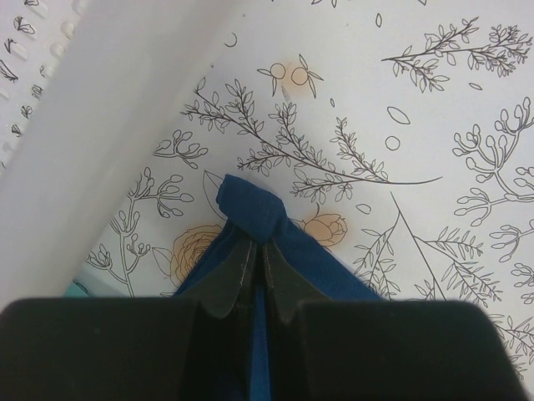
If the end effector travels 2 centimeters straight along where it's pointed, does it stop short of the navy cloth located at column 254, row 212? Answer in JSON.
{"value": false}
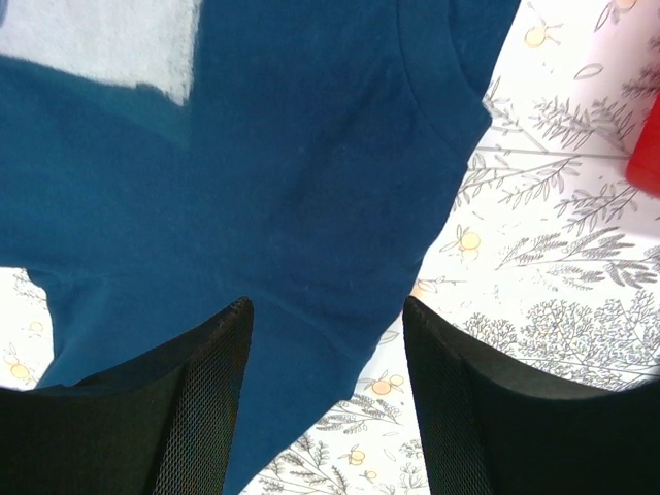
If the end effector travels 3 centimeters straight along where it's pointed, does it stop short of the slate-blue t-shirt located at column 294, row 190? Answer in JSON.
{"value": true}
